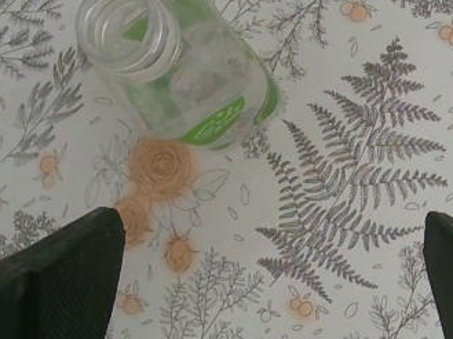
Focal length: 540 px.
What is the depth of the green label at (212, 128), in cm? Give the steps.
Physical span ~ 3.2 cm
Opposite edges: (191, 144), (244, 105)
Apparent span = sqrt((244 - 191)**2 + (144 - 105)**2) = 66 px
Distance from the camera = focal length * physical span / apparent span = 540 * 3.2 / 66 = 26.2 cm
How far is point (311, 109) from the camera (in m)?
0.327
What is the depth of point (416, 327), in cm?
30.9
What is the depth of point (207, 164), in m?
0.336
